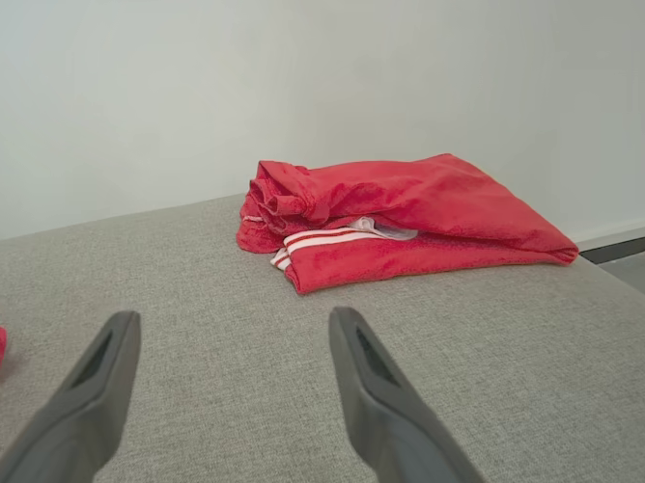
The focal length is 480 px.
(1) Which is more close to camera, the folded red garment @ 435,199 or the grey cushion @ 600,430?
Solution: the grey cushion
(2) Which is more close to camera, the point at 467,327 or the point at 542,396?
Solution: the point at 542,396
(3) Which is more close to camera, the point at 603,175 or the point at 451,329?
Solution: the point at 451,329
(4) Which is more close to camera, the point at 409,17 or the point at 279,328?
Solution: the point at 279,328
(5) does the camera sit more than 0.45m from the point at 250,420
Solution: no
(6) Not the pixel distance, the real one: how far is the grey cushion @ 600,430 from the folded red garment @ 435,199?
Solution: 0.177m
